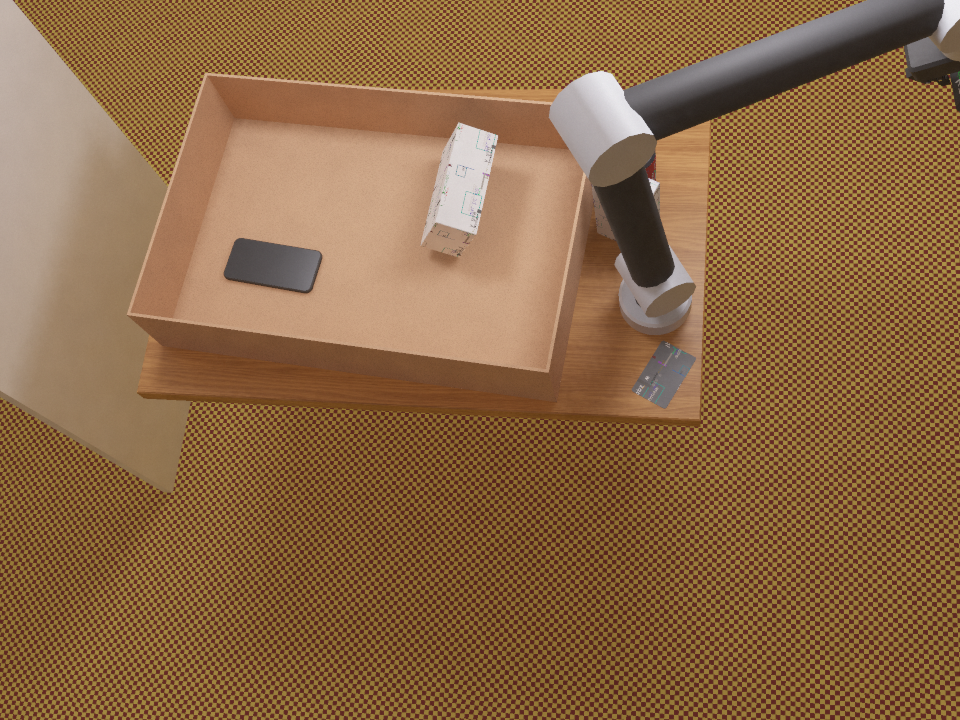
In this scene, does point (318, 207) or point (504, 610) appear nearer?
point (318, 207)

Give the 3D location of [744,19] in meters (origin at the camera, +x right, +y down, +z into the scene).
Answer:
(0.581, -0.748, 2.451)

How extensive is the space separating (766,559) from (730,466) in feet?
0.605

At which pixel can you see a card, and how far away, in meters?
(663,374), 1.532 meters

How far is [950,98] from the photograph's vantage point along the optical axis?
90.85 inches

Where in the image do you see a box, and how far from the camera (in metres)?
[459,190], 1.566 metres

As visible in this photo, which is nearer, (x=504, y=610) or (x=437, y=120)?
(x=437, y=120)

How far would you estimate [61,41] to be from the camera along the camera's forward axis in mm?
2727

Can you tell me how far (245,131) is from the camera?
1779 millimetres

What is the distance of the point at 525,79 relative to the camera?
248.3cm

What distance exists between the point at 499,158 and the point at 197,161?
45.7cm

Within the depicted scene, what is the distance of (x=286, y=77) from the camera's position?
258.5 centimetres

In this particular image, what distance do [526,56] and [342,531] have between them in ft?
3.706

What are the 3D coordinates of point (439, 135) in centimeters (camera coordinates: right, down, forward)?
(-6.2, -34.5, 171.4)

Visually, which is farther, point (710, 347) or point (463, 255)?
point (710, 347)

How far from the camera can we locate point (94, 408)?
6.391ft

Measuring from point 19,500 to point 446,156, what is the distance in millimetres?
1280

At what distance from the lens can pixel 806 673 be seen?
6.429 feet

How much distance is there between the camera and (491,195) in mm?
1670
